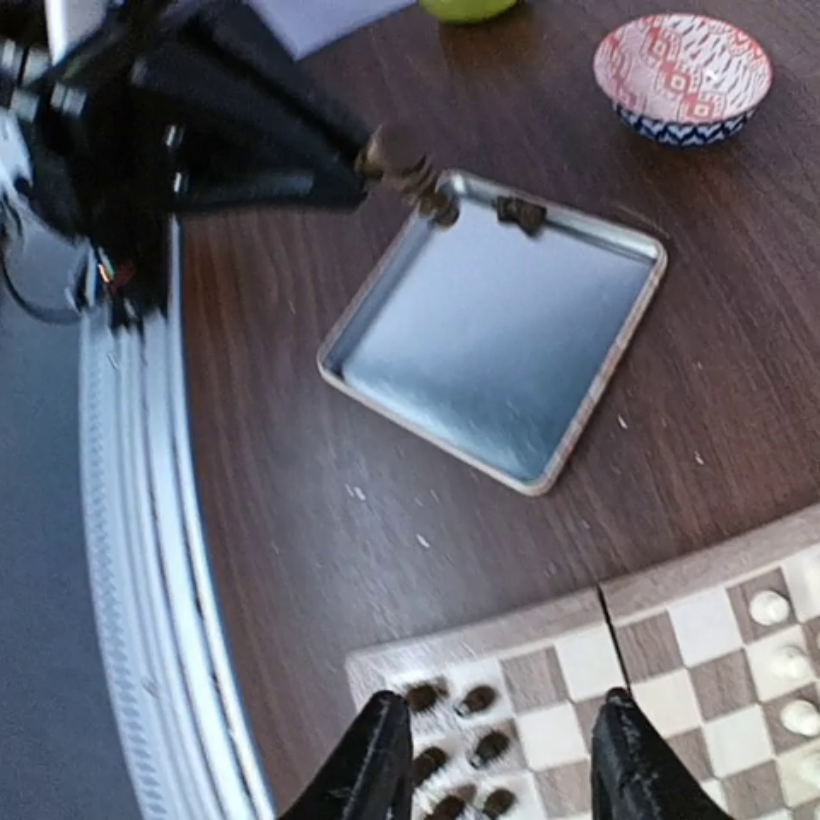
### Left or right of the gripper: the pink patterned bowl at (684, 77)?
right

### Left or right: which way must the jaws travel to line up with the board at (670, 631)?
right

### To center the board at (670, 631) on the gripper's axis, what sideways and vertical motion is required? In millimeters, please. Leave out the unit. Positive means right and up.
(84, -115)

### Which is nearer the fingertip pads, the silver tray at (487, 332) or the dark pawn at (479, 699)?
dark pawn

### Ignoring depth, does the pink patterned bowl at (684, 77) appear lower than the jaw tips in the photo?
no

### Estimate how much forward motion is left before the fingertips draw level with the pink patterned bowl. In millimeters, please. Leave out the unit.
368

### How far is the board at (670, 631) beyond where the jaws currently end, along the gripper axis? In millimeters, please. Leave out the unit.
128

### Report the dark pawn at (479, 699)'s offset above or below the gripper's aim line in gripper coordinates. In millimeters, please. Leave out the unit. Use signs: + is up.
-152

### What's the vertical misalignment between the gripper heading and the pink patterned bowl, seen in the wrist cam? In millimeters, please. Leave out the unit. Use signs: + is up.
161

